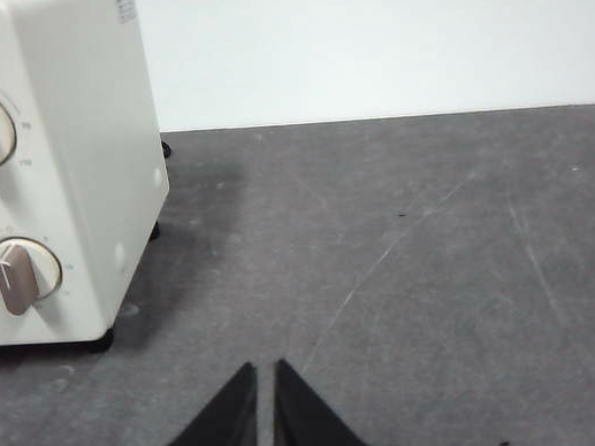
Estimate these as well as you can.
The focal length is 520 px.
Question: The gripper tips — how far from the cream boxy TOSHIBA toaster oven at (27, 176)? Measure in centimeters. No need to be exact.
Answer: 18 centimetres

